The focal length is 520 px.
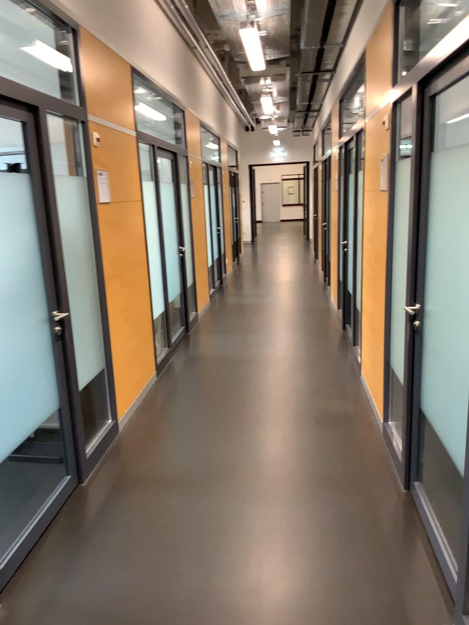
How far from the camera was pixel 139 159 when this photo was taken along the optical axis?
14.9 feet

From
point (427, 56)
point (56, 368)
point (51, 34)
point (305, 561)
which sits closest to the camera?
point (427, 56)

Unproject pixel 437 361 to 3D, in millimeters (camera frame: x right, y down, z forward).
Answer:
(962, 263, 2445)

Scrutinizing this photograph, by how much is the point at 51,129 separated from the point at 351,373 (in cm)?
309

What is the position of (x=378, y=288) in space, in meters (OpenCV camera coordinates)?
(0.92, -0.11, 3.27)

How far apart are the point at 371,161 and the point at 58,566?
2816mm

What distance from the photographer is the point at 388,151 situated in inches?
118

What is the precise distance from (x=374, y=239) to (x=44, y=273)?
6.57 ft

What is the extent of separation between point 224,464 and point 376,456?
92cm

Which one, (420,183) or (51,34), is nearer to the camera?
(420,183)

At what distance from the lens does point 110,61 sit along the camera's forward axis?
3.74m

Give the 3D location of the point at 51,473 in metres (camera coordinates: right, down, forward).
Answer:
(-1.09, 1.00, 3.09)

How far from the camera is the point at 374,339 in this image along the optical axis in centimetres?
339

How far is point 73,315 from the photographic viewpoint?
317cm

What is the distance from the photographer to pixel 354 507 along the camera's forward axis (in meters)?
2.64

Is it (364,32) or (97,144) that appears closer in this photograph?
(97,144)

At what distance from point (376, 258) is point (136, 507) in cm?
204

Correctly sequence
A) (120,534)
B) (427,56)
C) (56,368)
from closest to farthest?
(427,56) → (120,534) → (56,368)

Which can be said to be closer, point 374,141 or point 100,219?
point 374,141

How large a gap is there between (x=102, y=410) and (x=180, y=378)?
1190 millimetres

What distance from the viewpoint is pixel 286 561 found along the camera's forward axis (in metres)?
2.27

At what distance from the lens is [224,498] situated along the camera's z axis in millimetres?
2771

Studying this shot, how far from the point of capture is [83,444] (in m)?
3.15
